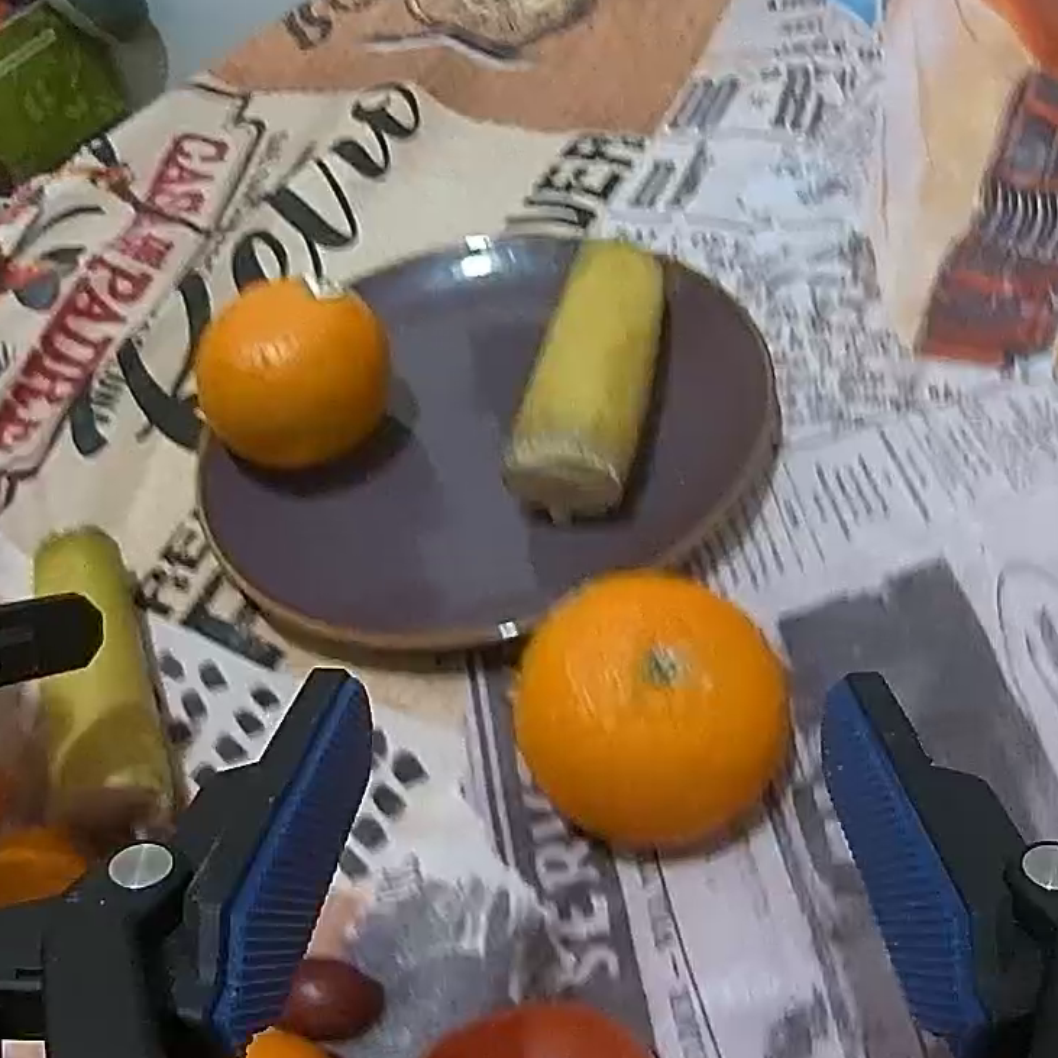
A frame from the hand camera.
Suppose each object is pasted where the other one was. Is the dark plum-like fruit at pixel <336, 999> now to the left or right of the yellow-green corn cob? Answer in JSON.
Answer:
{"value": "right"}
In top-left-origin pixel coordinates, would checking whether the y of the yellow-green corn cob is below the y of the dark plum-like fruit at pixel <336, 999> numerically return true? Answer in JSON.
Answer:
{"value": "yes"}
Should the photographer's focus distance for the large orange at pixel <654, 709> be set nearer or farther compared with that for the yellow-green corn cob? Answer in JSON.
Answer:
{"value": "nearer"}
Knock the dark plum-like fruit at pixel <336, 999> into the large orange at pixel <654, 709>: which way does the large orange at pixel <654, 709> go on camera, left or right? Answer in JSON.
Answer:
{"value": "right"}
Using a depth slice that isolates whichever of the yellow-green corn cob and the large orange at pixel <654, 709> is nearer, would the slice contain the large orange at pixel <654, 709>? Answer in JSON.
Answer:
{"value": "yes"}
